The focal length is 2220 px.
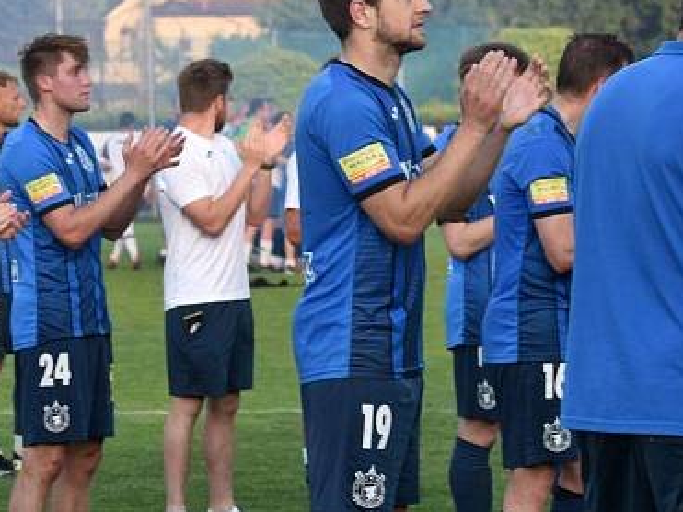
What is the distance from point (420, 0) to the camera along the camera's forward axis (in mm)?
6573

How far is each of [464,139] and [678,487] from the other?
1455 millimetres

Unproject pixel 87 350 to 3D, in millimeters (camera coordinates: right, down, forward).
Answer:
(-991, 370, 8689)

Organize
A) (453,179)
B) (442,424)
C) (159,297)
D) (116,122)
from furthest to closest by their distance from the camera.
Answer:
1. (116,122)
2. (159,297)
3. (442,424)
4. (453,179)

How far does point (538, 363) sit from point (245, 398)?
838 cm

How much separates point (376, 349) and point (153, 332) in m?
15.2

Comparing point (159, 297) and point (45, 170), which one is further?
point (159, 297)

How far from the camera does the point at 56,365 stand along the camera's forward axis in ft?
28.2

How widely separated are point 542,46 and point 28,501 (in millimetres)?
45039

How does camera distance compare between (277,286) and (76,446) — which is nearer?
(76,446)

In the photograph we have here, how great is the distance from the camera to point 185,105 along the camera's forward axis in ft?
35.7

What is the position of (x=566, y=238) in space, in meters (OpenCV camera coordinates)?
(0.79, -0.06, 7.81)

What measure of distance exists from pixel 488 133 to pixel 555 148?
174 centimetres

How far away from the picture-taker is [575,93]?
27.0 feet

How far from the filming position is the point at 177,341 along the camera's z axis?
10.7 m

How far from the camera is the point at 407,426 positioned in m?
6.49

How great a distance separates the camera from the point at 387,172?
245 inches

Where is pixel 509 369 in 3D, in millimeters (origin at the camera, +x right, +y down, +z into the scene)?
(609, 412, 8060)

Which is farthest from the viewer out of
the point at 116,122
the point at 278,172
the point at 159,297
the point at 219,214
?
the point at 116,122

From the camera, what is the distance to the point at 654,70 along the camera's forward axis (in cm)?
495

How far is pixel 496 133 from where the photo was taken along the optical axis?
6406 mm

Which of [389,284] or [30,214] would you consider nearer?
[389,284]

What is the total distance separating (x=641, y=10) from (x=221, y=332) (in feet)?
157
